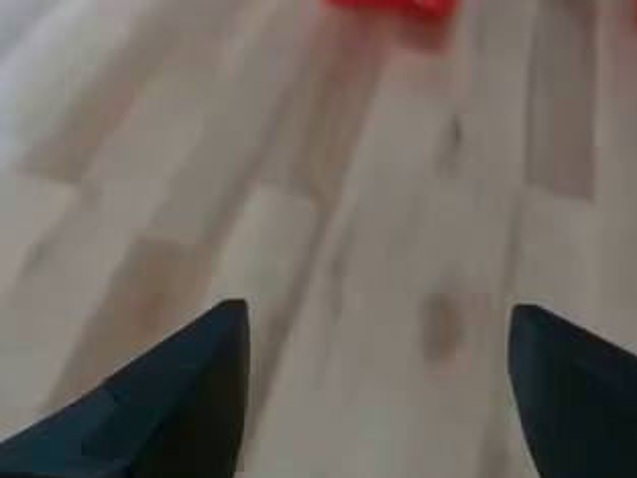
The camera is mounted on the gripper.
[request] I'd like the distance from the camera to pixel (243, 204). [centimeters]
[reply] About 34 cm
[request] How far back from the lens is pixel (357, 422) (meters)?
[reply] About 0.27 m
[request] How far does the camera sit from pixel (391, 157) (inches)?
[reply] About 14 in
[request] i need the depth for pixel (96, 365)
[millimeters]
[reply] About 280 mm
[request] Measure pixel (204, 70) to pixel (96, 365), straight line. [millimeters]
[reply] About 199 mm
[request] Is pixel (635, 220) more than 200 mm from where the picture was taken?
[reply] Yes
